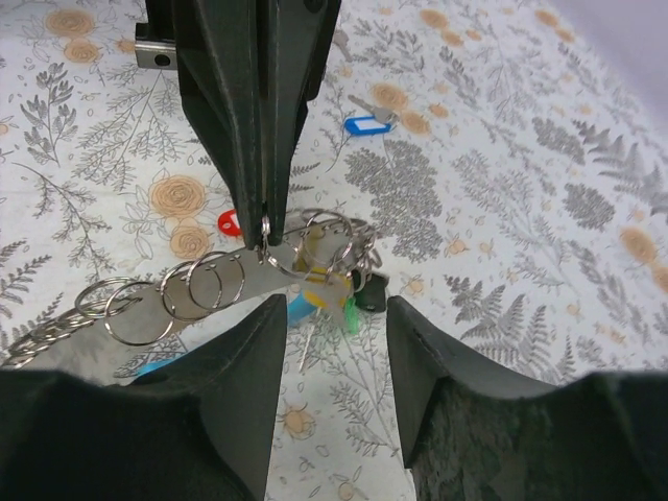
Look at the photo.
Give the distance from the end effector fingertips to the blue tag at (362, 125). No need to be exact.
11 in.
Fingertips to the red tag at (228, 221): how far? No need to be exact.
7 in.
